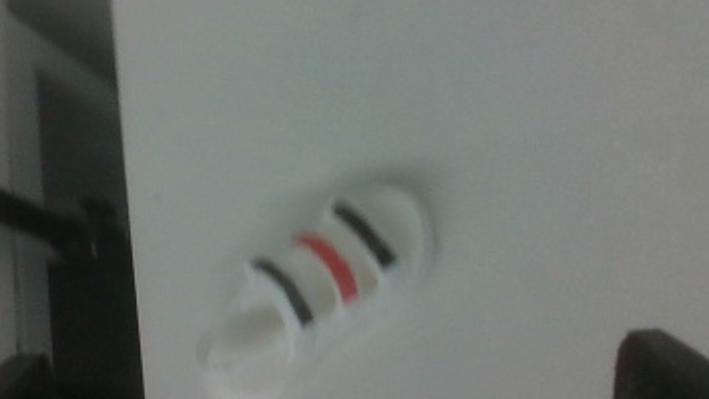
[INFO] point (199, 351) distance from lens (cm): 40.6
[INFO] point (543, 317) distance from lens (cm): 39.8
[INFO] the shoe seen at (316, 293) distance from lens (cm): 38.5
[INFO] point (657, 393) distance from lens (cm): 10.6
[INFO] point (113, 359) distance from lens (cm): 48.8
